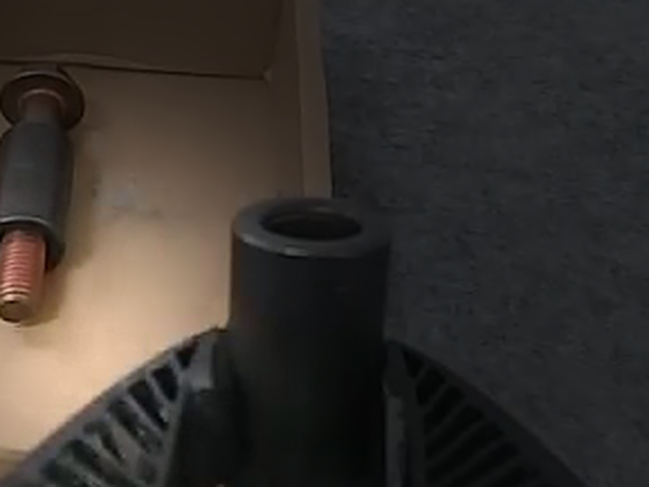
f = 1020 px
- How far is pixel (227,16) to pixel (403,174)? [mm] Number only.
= 74
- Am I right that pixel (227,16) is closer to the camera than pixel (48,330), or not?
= No
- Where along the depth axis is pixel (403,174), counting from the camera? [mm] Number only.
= 322
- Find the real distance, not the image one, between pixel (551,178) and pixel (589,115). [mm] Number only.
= 39
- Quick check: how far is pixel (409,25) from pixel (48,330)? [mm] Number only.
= 189
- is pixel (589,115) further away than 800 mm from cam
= No
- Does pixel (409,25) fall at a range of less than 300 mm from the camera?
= No
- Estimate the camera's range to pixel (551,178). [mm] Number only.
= 327
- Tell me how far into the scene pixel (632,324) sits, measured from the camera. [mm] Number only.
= 286
